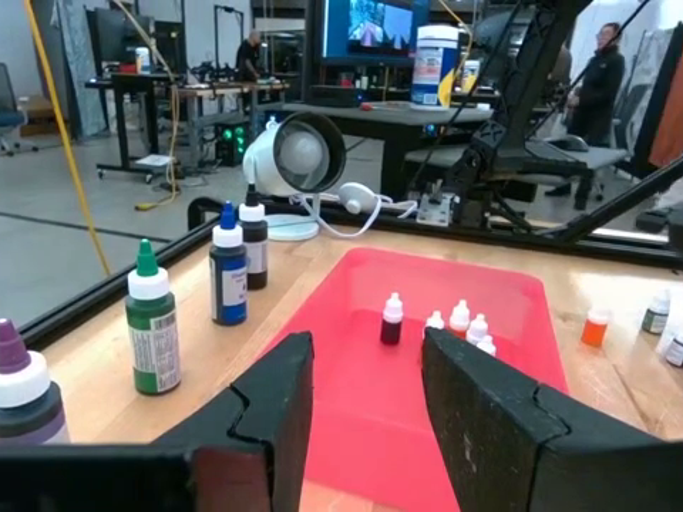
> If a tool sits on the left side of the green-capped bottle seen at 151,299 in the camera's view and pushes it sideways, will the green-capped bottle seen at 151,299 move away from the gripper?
No
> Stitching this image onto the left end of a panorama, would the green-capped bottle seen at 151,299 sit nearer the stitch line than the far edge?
No
